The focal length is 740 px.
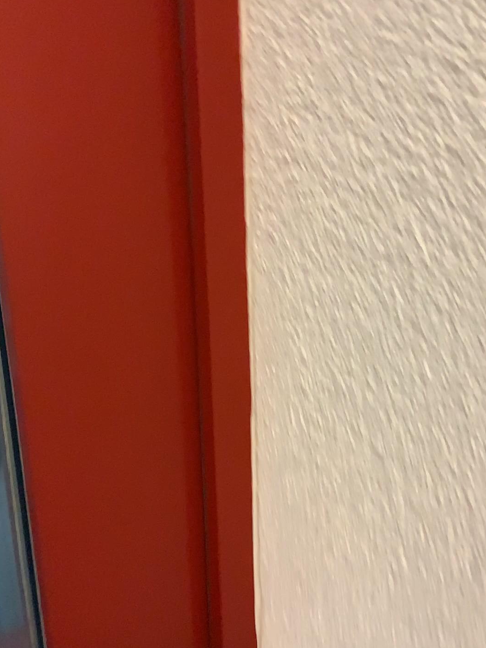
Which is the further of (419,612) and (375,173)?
(419,612)

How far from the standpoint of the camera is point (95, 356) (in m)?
0.45

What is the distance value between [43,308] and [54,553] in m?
0.16

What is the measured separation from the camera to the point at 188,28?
0.41m

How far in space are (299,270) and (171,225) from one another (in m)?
0.09

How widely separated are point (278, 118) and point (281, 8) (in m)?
0.06

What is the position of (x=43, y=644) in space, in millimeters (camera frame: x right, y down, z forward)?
(-129, 207, 480)

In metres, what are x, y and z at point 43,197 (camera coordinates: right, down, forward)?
(-0.11, -0.07, 0.41)

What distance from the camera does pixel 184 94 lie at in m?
0.43

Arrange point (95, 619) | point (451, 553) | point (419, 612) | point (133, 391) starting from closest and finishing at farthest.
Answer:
point (451, 553)
point (419, 612)
point (133, 391)
point (95, 619)

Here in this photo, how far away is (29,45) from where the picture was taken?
0.39 metres

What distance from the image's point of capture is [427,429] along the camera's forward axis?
0.35 meters

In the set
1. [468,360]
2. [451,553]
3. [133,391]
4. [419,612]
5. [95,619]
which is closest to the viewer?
[468,360]

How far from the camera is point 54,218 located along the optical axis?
1.38ft

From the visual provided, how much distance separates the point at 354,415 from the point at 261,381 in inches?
3.9

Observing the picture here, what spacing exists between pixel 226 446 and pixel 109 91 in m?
0.24

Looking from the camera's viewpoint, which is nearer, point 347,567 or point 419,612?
point 419,612

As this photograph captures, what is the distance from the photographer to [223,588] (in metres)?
0.53

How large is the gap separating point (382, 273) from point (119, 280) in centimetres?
17

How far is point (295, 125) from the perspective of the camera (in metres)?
0.40

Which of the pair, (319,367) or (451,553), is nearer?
(451,553)

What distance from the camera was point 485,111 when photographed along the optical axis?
0.29 metres

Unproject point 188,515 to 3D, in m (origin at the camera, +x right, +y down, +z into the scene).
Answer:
(-0.04, 0.14, 0.52)
